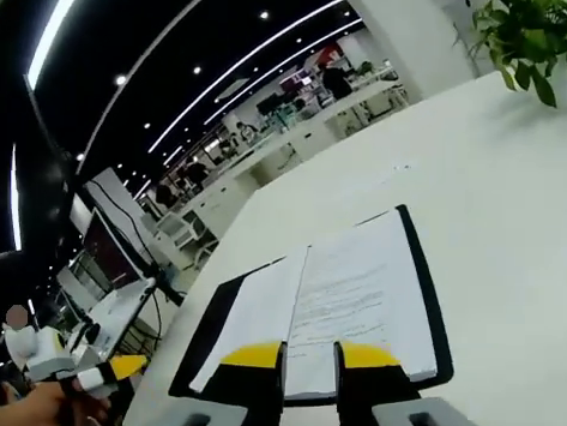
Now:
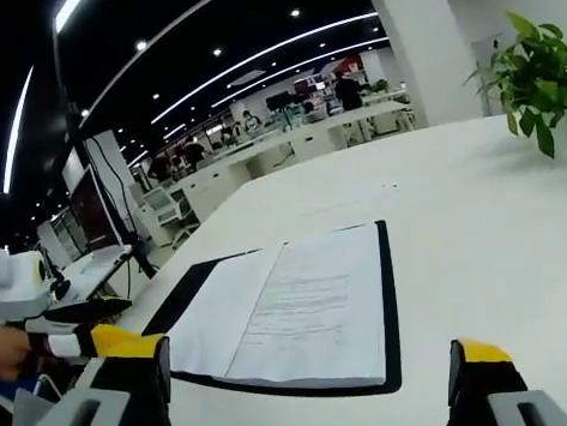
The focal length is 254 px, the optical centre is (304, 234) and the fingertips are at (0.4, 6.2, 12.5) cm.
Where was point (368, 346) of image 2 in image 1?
[414, 339]
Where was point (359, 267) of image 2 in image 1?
[388, 258]
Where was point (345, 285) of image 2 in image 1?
[379, 279]
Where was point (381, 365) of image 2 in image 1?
[431, 356]
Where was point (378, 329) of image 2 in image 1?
[421, 319]
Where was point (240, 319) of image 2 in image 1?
[279, 333]
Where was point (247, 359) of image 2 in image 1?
[294, 373]
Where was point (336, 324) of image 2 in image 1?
[377, 323]
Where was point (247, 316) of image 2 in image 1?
[286, 328]
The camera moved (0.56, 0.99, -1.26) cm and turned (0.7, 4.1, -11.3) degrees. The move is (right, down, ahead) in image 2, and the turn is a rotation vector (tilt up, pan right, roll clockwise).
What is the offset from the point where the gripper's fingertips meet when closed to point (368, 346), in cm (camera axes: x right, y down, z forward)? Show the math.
Same point in image 1: (414, 339)
Lens distortion: too large to triangulate
Depth ~ 23.6 cm
Right of the camera ~ 6.6 cm
Down from the camera ~ 11.4 cm
From the fingertips = (right, down, depth) - fingertips = (6.6, 11.4, 23.6) - (0.4, 6.2, 12.5) = (6.2, 5.2, 11.1) cm
Between the fingers? no
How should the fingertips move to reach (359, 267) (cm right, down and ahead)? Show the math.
Same point in image 1: (388, 258)
Lens distortion: small
Corrected for the turn = (388, 258) rotated by (-0.7, -4.1, 11.3) degrees = (362, 275)
Parallax in y = 275 - 267 = 8 px, too small to triangulate
Depth ~ 35.7 cm
Right of the camera = (x - centre x) * depth / focal length = (359 - 304) * 35.7 / 254 = 7.7 cm
Down from the camera = (y - centre y) * depth / focal length = (267 - 234) * 35.7 / 254 = 4.6 cm
From the fingertips = (right, down, depth) - fingertips = (7.7, 4.6, 35.7) - (0.4, 6.2, 12.5) = (7.3, -1.6, 23.2) cm
Between the fingers? no
